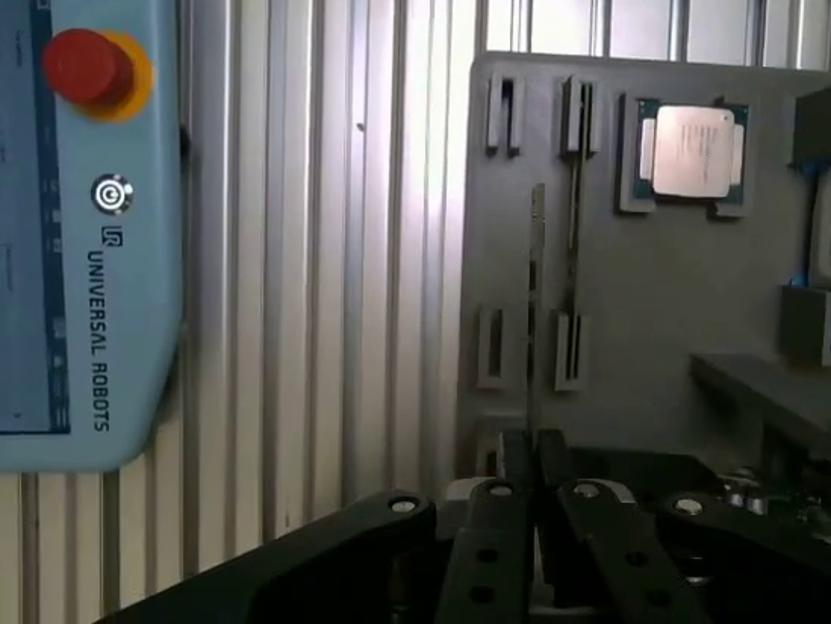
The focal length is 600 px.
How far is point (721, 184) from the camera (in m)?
0.280
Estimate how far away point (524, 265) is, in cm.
29.2
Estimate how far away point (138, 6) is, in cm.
24.7
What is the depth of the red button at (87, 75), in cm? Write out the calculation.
Actual span ≈ 2.8 cm
Edge pixels: (87, 31), (87, 105)
Apparent span = 105 - 31 = 74 px
Distance = focal length × actual span / apparent span = 600 × 2.8 / 74 = 22.7 cm
